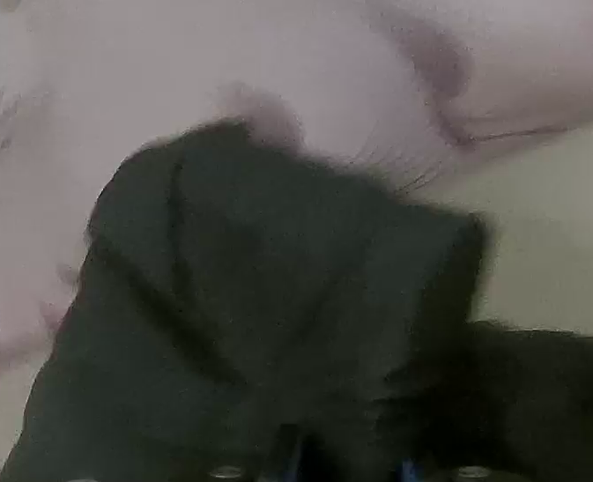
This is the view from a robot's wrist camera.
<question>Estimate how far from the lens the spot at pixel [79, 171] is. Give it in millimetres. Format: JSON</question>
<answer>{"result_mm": 555}</answer>
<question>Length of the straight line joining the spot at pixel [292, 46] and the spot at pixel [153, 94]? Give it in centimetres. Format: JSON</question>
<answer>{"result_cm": 12.3}</answer>
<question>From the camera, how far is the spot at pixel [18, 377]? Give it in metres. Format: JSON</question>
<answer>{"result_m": 0.779}</answer>
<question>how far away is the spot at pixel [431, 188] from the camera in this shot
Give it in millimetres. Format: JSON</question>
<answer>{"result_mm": 484}</answer>
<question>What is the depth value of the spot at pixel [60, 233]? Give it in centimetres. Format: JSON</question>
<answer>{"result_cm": 64.6}</answer>
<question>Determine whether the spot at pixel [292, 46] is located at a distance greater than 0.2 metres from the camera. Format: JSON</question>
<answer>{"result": true}</answer>
